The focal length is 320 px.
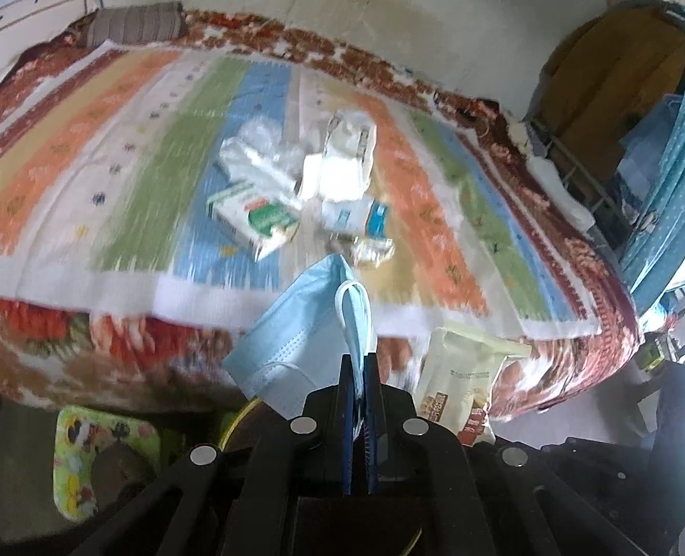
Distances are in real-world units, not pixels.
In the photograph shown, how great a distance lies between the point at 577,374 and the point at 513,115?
1.315 meters

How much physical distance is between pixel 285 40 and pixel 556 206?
1.168m

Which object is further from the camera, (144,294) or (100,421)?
(100,421)

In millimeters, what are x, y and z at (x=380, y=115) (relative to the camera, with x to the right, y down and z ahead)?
(103, -464, 816)

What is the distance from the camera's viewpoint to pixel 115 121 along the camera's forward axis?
15.97 inches

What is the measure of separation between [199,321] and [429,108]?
111.9 centimetres

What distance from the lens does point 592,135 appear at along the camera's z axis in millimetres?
894

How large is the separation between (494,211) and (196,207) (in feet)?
2.119

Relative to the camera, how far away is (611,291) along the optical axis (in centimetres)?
67.7

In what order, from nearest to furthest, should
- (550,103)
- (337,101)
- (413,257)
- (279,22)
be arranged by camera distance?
(413,257), (337,101), (279,22), (550,103)

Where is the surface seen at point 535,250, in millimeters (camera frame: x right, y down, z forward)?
(468, -70, 670)

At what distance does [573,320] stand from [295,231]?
1.949ft

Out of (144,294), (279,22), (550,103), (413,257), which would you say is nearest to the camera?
(144,294)

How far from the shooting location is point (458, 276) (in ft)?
1.600

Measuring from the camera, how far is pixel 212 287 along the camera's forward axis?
30.8 cm

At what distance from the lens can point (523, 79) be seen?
111.4cm

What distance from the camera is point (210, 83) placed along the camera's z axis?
23.67 inches

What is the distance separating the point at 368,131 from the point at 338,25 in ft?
3.126

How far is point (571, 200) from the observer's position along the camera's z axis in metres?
0.947

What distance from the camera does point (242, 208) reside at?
0.357m

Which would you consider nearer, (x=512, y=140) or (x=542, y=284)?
(x=542, y=284)

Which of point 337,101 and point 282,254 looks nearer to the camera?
point 282,254

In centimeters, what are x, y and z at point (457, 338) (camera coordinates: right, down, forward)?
(8.2, 4.3, 21.4)
